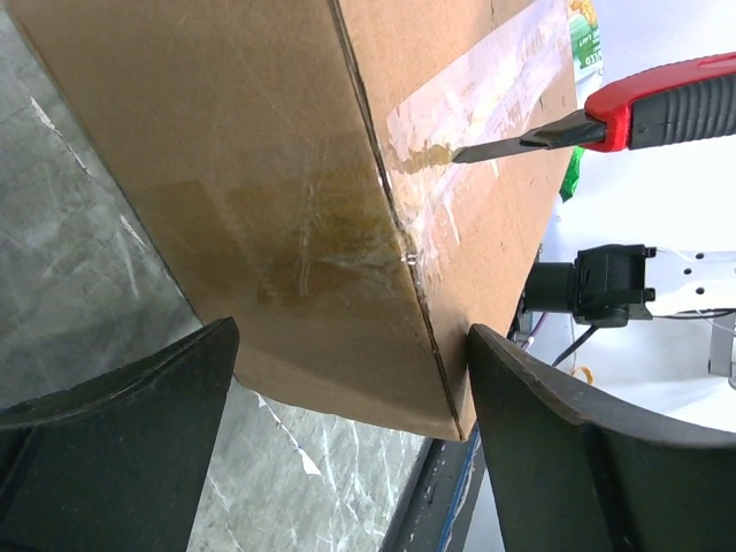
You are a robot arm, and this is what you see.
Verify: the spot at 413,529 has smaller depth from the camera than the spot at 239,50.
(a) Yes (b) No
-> (b) No
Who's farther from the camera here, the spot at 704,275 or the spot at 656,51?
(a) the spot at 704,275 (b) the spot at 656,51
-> (b) the spot at 656,51
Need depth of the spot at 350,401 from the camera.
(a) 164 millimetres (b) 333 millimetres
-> (a) 164 millimetres
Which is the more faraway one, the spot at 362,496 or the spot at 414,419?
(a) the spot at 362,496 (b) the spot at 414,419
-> (a) the spot at 362,496
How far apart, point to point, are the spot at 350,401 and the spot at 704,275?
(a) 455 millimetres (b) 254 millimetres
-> (a) 455 millimetres
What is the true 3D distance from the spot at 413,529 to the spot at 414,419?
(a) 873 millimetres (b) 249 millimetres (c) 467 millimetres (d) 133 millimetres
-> (b) 249 millimetres
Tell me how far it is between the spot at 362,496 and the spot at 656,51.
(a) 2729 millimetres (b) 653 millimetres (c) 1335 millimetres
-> (b) 653 millimetres
